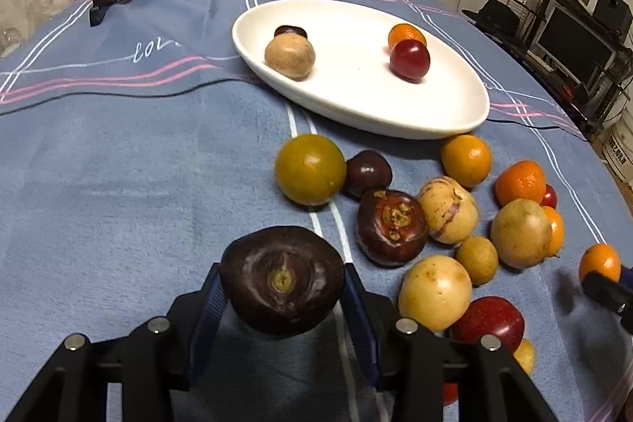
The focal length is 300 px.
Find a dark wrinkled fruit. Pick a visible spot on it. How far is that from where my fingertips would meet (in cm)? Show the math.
Where the fingertips would meet: pixel (281, 270), depth ≈ 13.1 cm
Dark wrinkled fruit: pixel (280, 276), depth ≈ 10.4 cm
Forward = object depth - fingertip depth = 10.4 - 13.1 = -2.7 cm
Right of the fingertips ≈ 0.0 cm
Down from the fingertips ≈ -0.5 cm
Distance = sqrt(forward^2 + right^2 + down^2) = sqrt((-2.7)^2 + 0.0^2 + (-0.5)^2) = 2.7 cm
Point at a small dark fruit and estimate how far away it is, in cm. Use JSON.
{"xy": [367, 170], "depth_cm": 16.1}
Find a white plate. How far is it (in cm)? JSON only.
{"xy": [352, 85], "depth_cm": 24.0}
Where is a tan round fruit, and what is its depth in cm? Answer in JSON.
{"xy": [437, 287], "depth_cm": 11.1}
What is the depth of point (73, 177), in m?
0.157
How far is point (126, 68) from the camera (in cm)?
23.3
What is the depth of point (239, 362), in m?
0.111
